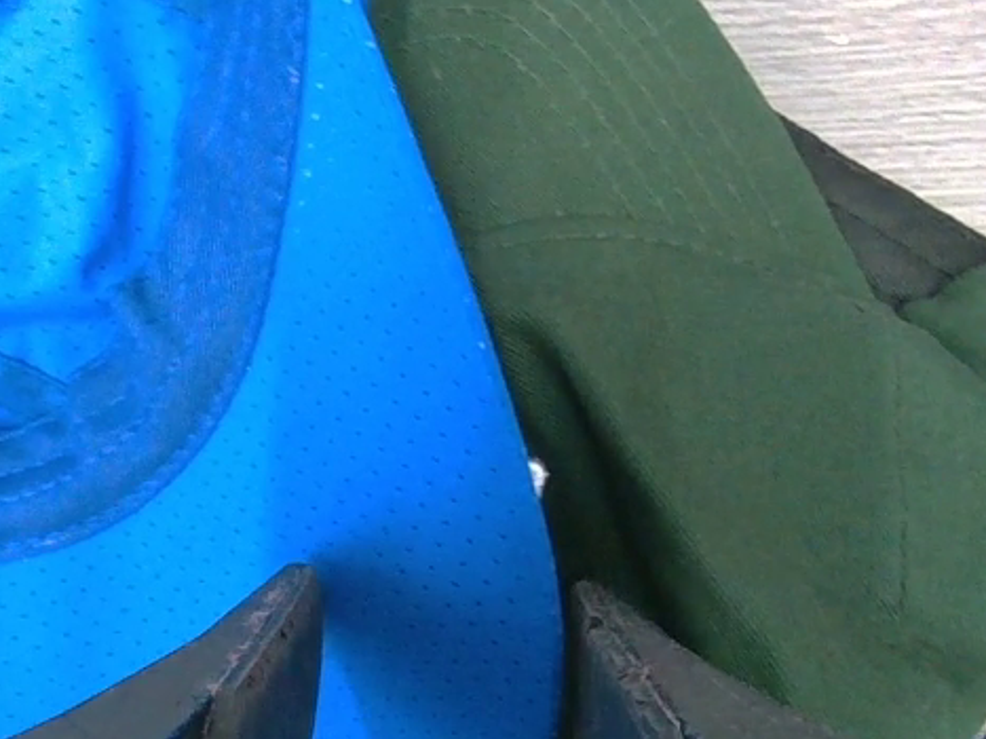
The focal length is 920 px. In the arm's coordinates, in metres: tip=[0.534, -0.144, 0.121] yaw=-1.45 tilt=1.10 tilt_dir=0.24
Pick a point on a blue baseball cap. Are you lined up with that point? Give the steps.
Blue baseball cap: pixel (26, 355)
Spot straight below the gripper: (435, 596)
Offset right in the picture ~ -0.073 m
Offset up in the picture ~ 0.043 m
Picture right, in the arm's axes = (cos(yaw), sin(yaw)) = (cos(-1.45), sin(-1.45)) = (0.121, -0.993)
Picture up, in the arm's axes = (-sin(yaw), cos(yaw)) = (0.993, 0.121)
Move = offset right * picture right + offset up * picture up = -0.073 * (0.121, -0.993) + 0.043 * (0.993, 0.121) = (0.034, 0.078) m
Target = tip + move = (0.534, -0.144) + (0.034, 0.078) = (0.568, -0.066) m
Length of the move = sqrt(0.034**2 + 0.078**2) = 0.085 m
Lined up (within 0.02 m)? 0.085 >= 0.02, so no
